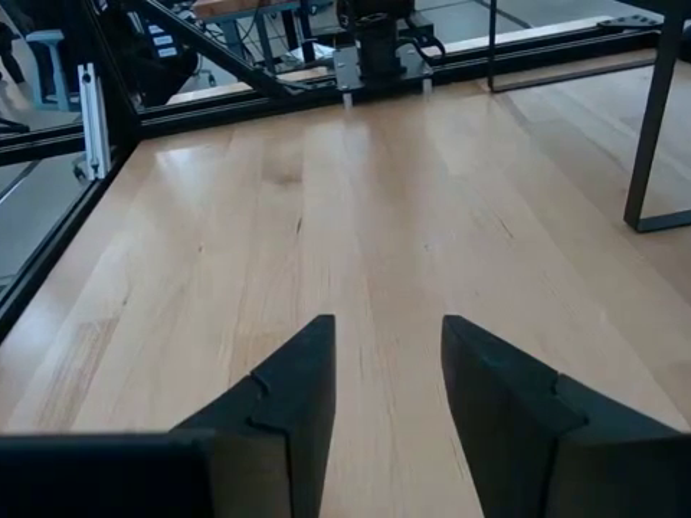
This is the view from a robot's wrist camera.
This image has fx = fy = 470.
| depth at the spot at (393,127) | 54.9 centimeters. |
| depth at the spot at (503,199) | 39.7 centimeters. |
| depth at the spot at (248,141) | 58.5 centimeters. |
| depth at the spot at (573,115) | 49.7 centimeters. |
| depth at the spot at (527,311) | 29.4 centimeters. |
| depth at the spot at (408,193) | 42.8 centimeters. |
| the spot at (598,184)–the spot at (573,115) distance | 14.3 centimeters. |
